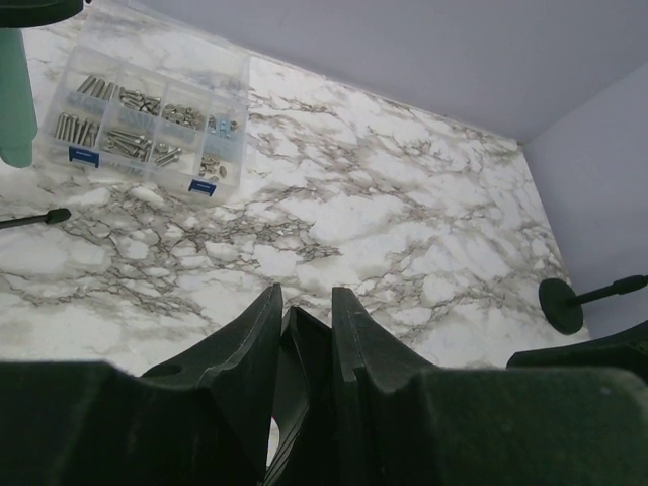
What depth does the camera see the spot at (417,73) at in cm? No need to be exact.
73 centimeters

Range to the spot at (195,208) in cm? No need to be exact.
44 centimeters

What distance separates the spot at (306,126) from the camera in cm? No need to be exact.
57 centimeters

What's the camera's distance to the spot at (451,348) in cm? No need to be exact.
55 centimeters

